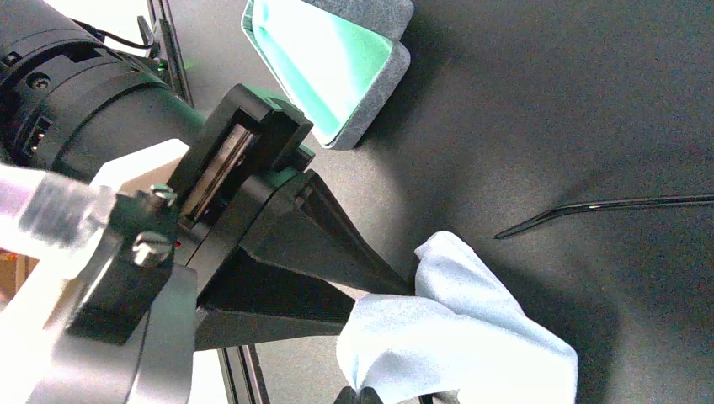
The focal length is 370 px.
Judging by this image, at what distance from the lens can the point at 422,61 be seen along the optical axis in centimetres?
17.9

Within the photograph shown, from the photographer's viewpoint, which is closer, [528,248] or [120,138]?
[120,138]

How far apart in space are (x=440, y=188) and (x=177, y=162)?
114 millimetres

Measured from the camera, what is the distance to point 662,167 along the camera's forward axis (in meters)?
0.11

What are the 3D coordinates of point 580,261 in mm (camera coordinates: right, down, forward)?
(81, 21, 128)

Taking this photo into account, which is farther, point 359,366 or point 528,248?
point 528,248

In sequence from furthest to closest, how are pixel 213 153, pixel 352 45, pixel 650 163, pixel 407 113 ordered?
1. pixel 352 45
2. pixel 407 113
3. pixel 650 163
4. pixel 213 153

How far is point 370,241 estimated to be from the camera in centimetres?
20.0

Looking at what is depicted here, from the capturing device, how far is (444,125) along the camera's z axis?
0.17 m

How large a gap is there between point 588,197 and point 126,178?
5.65 inches

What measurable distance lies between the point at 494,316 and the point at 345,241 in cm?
6.6

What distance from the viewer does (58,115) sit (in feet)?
0.32

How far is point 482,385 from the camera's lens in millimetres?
123

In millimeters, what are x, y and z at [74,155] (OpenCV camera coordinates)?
(-75, -13, 98)

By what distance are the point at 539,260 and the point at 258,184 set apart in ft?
0.35

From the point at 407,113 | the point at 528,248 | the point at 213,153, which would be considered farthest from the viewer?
the point at 407,113

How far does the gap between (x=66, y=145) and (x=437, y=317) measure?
0.395 feet

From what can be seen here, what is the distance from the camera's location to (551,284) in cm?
13.5

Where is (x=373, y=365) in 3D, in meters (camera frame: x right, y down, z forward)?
(0.006, 0.048, 0.107)

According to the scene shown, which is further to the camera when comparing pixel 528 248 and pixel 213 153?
pixel 528 248

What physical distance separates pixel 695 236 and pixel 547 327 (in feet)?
0.18

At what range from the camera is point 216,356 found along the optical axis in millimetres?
331

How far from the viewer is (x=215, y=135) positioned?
0.296 feet
